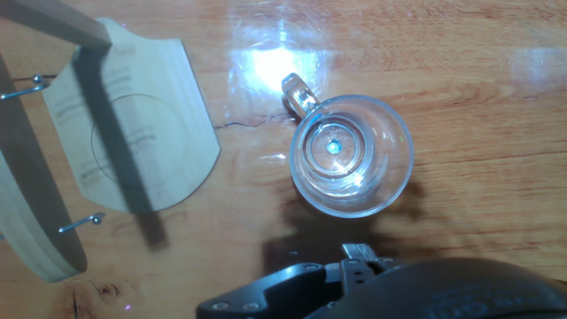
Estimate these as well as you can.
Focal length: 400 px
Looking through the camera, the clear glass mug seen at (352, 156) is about 42 cm away.
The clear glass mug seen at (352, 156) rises 13 cm from the table.
